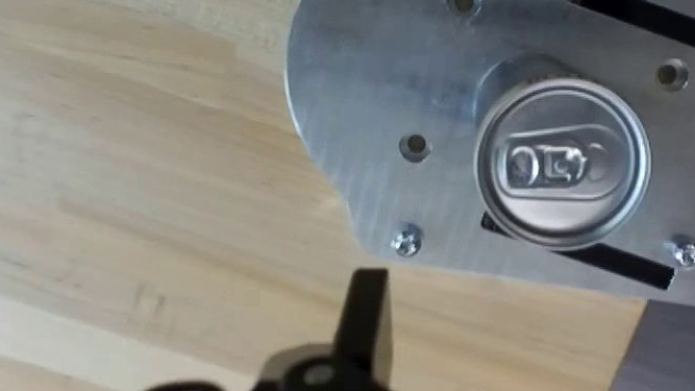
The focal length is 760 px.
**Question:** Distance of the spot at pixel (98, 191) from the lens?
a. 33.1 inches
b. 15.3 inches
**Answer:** b

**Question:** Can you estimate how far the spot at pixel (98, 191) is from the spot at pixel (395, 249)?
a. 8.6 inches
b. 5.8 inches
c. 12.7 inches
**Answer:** b

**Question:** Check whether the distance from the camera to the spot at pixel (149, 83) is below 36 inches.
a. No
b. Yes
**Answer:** b

